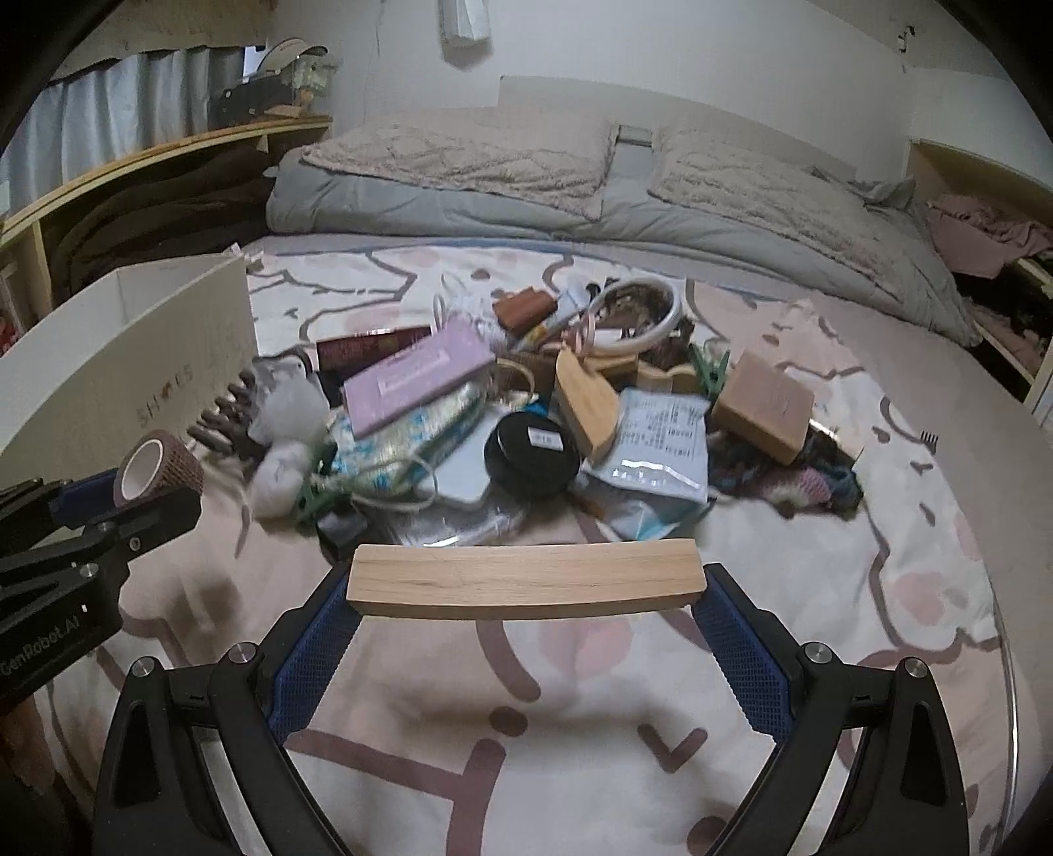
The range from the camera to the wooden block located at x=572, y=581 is 10.1cm.
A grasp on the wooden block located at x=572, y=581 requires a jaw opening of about 1.9cm.
